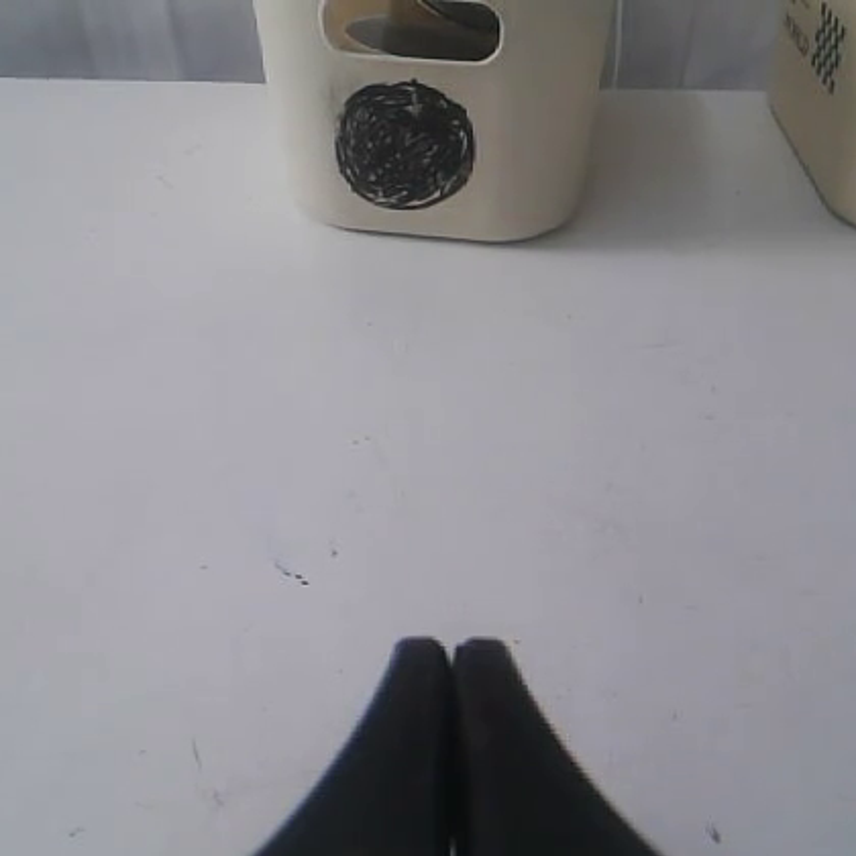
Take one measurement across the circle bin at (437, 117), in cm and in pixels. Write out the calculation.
Real span ≈ 14.8 cm
Edges: (280, 120), (592, 120)
Apparent span = 592 − 280 = 312 px
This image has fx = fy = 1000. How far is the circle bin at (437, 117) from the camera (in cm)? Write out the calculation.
Distance from the camera = focal length × real span ÷ apparent span = 1000 × 14.8 ÷ 312 = 47.4 cm
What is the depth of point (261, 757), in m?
0.27
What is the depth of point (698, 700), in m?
0.29
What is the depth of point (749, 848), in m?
0.26
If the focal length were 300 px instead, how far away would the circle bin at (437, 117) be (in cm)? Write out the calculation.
Distance from the camera = focal length × real span ÷ apparent span = 300 × 14.8 ÷ 312 = 14.2 cm
